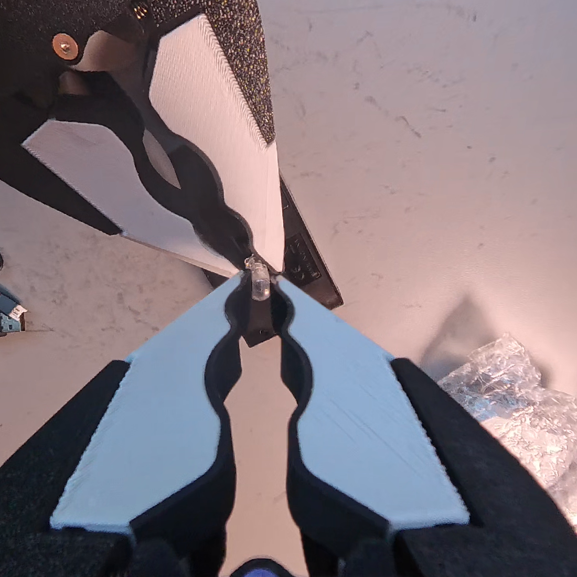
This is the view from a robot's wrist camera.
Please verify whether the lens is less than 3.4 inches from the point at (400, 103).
No
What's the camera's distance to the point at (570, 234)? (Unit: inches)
9.2
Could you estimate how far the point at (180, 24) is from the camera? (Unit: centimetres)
11.3
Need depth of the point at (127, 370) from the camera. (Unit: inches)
3.5
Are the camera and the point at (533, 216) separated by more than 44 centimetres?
No
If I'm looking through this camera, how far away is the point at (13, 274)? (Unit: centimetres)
23.9
